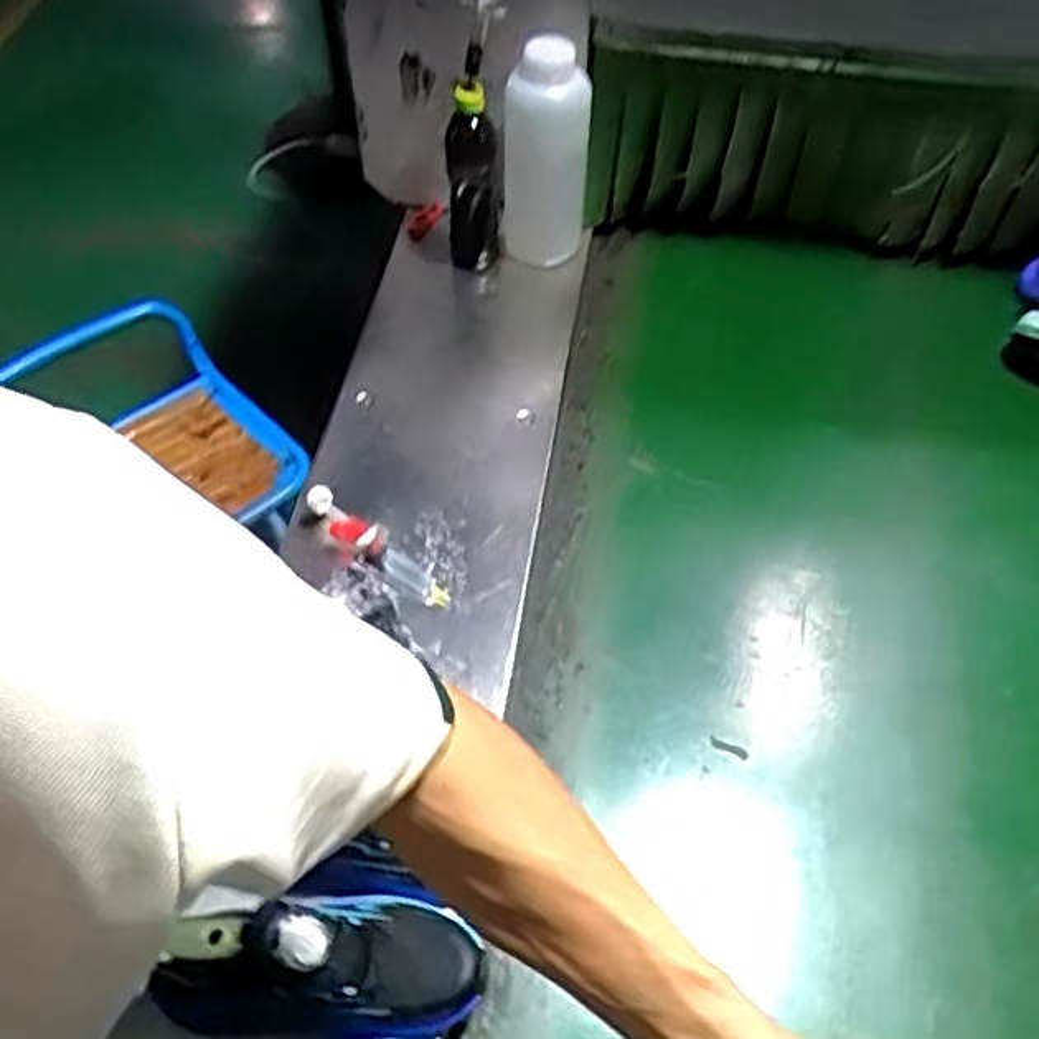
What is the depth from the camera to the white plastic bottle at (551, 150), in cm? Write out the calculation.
Edge pixels: (550, 34), (541, 268)
True span across the view ≈ 26.4 cm
Apparent span = √((550 - 541)² + (268 - 34)²) = 234 px
Focal length ≈ 990 px
Depth = focal length × true span / apparent span = 990 × 26.4 / 234 = 111.7 cm
